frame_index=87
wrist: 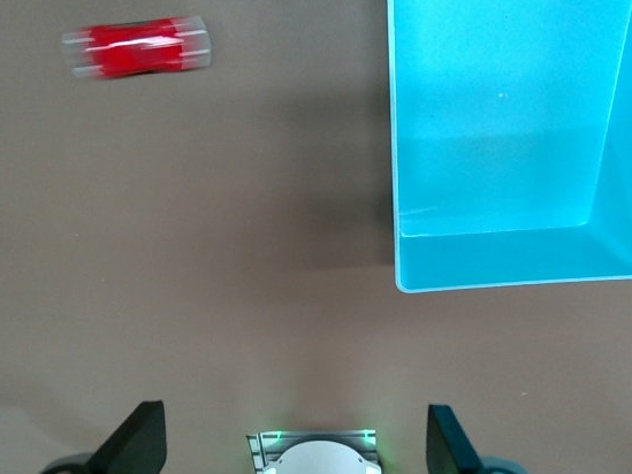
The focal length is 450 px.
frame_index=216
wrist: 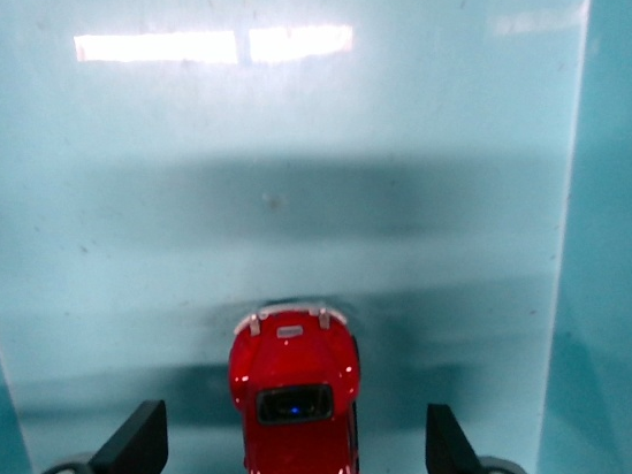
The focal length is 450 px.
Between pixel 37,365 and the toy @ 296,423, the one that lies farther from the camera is pixel 37,365.
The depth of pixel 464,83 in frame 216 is 0.153 m.
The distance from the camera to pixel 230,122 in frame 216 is 0.153 m.
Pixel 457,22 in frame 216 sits 0.148 m from the camera.
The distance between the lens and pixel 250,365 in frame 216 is 0.148 m.
